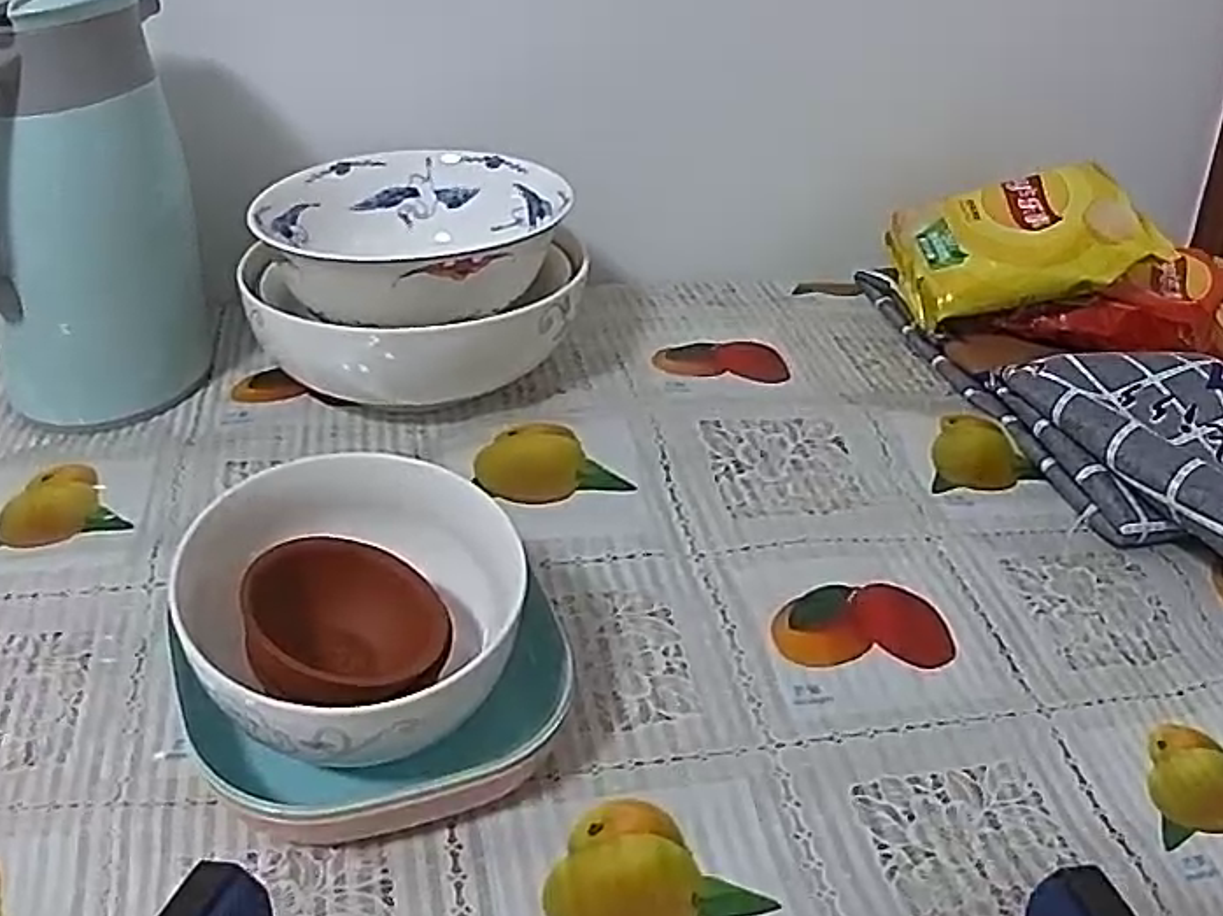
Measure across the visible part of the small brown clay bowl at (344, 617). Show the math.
True span ≈ 7.2 cm
Opposite edges: (242, 621), (452, 621)
Span in the image = 452 − 242 = 210 px
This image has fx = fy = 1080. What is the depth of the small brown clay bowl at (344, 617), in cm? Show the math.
Distance from the camera = focal length × true span / span in the image = 1080 × 7.2 / 210 = 37.0 cm
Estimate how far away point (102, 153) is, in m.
0.459
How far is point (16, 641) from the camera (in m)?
0.407
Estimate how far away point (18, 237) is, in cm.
46.3
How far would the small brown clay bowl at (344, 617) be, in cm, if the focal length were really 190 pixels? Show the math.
Distance from the camera = focal length × true span / span in the image = 190 × 7.2 / 210 = 6.5 cm
